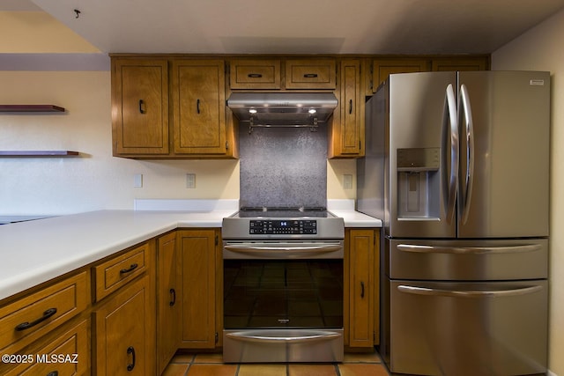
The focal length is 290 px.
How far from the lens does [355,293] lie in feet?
6.32

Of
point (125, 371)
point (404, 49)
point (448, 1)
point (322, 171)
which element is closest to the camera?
point (125, 371)

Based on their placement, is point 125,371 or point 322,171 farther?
point 322,171

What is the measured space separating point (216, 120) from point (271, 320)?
1.48 metres

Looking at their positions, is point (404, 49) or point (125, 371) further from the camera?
point (404, 49)

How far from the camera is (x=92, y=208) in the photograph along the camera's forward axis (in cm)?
260

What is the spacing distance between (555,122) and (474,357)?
1453mm

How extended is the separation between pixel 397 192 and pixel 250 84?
1.31 meters

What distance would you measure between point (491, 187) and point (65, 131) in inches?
129

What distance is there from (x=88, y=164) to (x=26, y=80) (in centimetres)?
88

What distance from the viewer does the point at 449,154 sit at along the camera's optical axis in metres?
1.70

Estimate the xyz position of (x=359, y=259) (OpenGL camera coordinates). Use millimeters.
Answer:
(508, -470, -1917)

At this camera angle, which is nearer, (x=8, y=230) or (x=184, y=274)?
(x=8, y=230)

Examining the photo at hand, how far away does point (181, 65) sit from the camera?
2.21 meters

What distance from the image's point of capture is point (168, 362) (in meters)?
1.81

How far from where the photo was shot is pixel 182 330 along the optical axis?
1.93 meters

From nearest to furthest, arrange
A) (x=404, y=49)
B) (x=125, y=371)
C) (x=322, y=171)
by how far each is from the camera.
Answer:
(x=125, y=371), (x=404, y=49), (x=322, y=171)

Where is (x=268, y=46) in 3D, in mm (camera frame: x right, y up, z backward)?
(-99, 1024, -2100)

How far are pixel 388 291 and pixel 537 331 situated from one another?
87cm

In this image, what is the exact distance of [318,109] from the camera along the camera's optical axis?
6.84ft

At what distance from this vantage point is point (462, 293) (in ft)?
5.56

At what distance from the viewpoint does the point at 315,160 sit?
258 centimetres

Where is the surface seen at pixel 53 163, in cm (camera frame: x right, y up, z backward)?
(-202, 22, -256)
